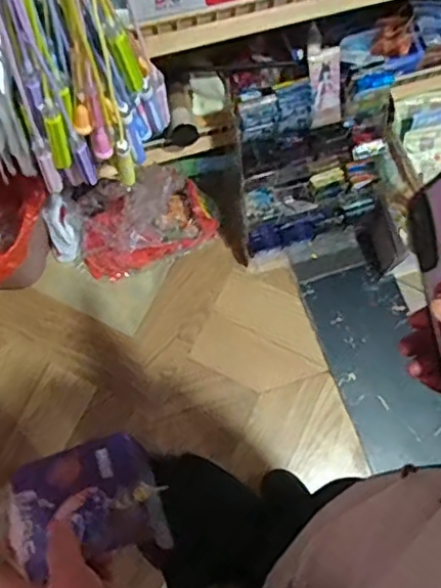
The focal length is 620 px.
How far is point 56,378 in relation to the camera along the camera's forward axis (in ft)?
4.274

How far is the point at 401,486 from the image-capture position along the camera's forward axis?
38.1cm

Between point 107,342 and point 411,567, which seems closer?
point 411,567

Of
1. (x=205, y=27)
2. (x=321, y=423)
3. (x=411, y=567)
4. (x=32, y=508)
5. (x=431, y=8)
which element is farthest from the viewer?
(x=321, y=423)

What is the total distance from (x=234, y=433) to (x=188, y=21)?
2.683ft

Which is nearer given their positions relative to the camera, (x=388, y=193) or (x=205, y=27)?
(x=205, y=27)

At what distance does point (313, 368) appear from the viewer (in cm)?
133.7

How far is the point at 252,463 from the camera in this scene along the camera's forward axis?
1.316 m

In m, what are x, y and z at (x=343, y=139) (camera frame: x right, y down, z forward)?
(0.227, -0.287, 1.158)

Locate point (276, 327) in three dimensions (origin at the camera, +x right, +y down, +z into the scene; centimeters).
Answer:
(12.1, 7.5, 135.6)

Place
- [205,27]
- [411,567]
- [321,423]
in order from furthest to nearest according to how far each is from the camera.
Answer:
[321,423]
[205,27]
[411,567]

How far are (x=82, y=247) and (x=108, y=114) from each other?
1.719 ft

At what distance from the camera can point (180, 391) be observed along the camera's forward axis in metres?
1.319

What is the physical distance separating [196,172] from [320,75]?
1.198 ft

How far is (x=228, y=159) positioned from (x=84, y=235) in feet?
1.151

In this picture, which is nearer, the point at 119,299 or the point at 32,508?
the point at 32,508

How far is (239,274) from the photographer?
4.481ft

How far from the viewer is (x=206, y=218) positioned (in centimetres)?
129.8

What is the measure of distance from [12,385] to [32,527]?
2.916ft

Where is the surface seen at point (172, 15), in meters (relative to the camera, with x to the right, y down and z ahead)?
(-0.070, -0.399, 0.887)

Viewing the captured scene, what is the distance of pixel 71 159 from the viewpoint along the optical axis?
900mm

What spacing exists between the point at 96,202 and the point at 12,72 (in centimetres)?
47.7

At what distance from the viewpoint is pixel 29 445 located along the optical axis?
1266 millimetres
